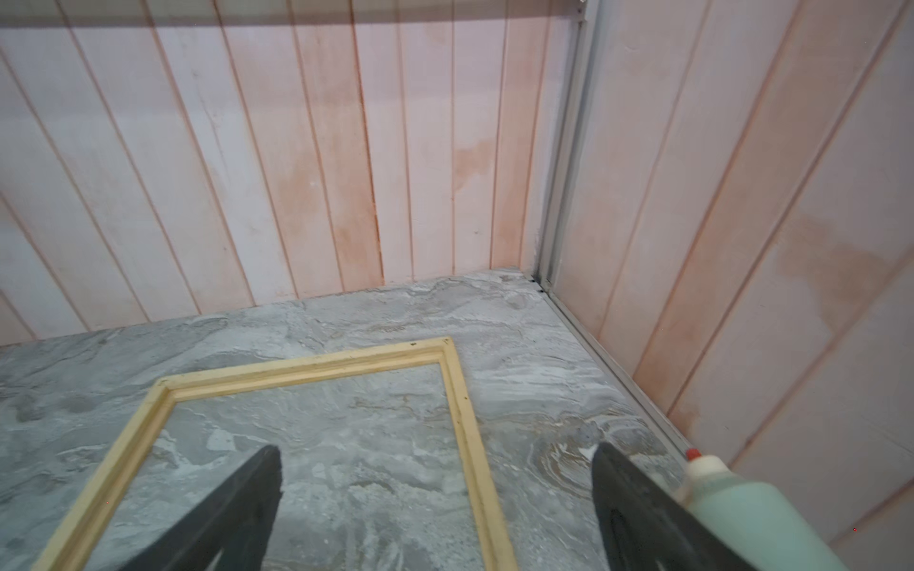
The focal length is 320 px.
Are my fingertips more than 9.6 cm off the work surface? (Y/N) Y
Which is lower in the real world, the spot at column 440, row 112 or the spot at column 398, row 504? The spot at column 398, row 504
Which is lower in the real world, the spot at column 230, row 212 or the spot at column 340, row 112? The spot at column 230, row 212
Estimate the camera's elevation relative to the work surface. Around 29.1 cm
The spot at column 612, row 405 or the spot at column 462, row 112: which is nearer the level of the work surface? The spot at column 612, row 405
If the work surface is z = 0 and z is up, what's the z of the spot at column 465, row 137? Around 20.3 cm
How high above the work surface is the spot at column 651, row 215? Around 14.5 cm
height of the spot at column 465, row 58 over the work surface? Around 28.9 cm
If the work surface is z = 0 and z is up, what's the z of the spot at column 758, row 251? Around 15.8 cm
